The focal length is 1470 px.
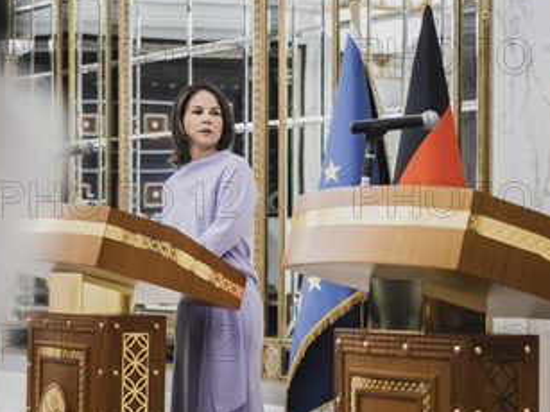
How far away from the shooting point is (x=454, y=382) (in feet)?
11.8

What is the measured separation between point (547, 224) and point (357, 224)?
473 mm

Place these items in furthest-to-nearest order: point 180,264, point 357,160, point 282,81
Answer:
point 282,81 → point 357,160 → point 180,264

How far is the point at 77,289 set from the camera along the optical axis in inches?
195

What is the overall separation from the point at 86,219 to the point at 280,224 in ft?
9.27

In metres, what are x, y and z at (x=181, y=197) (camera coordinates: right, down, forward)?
(-0.35, -0.03, 5.53)

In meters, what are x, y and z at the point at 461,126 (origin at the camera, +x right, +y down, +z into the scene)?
(0.78, -0.34, 6.28)

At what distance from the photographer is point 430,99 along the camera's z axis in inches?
221

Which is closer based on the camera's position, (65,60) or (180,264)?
(180,264)

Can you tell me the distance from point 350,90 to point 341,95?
0.05m

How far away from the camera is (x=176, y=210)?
5544mm

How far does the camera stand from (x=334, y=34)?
702cm

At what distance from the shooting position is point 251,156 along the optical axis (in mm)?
7541

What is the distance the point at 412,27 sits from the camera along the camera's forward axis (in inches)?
261

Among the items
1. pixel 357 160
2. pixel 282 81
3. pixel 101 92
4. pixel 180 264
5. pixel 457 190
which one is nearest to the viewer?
pixel 457 190

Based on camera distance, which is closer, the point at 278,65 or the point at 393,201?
the point at 393,201

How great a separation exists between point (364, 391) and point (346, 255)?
524 millimetres

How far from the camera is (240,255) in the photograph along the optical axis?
17.9 ft

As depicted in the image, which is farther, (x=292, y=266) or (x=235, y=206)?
(x=235, y=206)

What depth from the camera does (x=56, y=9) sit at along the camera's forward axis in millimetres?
9183

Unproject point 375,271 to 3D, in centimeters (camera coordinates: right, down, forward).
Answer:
(24, 16, 351)

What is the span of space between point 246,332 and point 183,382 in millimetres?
306

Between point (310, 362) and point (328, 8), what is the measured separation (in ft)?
6.67
